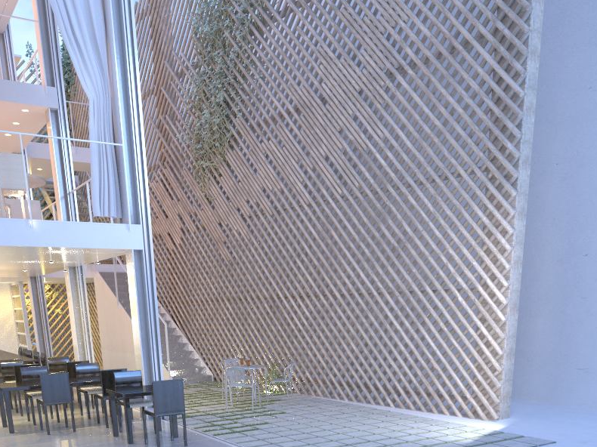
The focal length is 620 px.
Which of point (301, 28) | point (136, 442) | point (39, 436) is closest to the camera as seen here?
point (136, 442)

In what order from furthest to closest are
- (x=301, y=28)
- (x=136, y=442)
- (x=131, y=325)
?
(x=131, y=325) → (x=301, y=28) → (x=136, y=442)

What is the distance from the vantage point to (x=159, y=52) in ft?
27.3

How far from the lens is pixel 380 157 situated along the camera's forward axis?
5.42 m

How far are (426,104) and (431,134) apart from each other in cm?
25

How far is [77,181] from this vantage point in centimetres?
1017

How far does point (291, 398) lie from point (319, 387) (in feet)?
1.13

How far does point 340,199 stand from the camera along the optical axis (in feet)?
18.8

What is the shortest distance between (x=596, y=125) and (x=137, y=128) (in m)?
3.25

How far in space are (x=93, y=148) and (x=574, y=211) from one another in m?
3.53

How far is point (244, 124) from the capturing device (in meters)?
6.84

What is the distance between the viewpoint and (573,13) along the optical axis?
18.1 ft

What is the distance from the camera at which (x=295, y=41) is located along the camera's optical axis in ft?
20.7

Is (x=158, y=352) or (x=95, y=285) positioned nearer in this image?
(x=158, y=352)

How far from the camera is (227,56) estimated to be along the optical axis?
23.4 feet

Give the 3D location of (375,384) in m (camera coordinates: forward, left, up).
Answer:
(5.30, -0.66, -1.28)

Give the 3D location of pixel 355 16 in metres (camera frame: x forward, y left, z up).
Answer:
(5.75, -0.42, 1.41)

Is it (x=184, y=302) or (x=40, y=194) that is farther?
(x=40, y=194)

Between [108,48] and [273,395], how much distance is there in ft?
9.58

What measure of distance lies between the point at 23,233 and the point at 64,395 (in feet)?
3.45

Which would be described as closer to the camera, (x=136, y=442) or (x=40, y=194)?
(x=136, y=442)

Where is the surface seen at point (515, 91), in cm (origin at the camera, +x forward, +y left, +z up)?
(466, -137, 75)

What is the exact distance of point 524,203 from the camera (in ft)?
15.1
